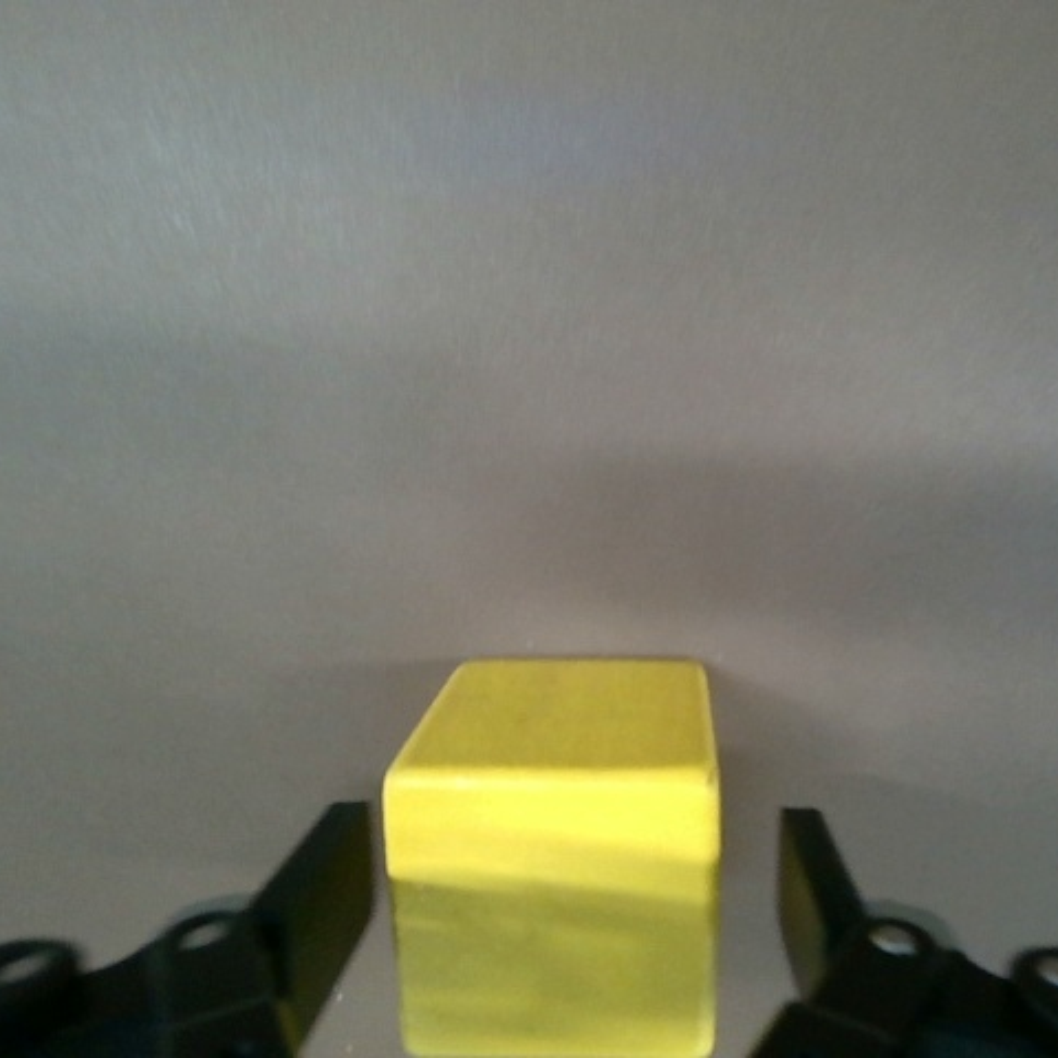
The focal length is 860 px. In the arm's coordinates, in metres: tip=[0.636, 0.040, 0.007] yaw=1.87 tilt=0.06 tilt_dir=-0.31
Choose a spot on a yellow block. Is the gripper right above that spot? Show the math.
Yellow block: pixel (552, 794)
Where the gripper would land: (582, 842)
Gap right in the picture ~ -0.001 m
Gap up in the picture ~ 0.028 m
Picture right, in the arm's axes = (cos(yaw), sin(yaw)) = (cos(1.87), sin(1.87)) = (-0.295, 0.956)
Picture up, in the arm's axes = (-sin(yaw), cos(yaw)) = (-0.956, -0.295)
Move = gap right * picture right + gap up * picture up = -0.001 * (-0.295, 0.956) + 0.028 * (-0.956, -0.295) = (-0.026, -0.009) m
Target = tip + move = (0.636, 0.040) + (-0.026, -0.009) = (0.610, 0.031) m
Length of the move = sqrt((-0.026)**2 + (-0.009)**2) = 0.028 m
Lined up (within 0.02 m)? 0.028 >= 0.02, so no
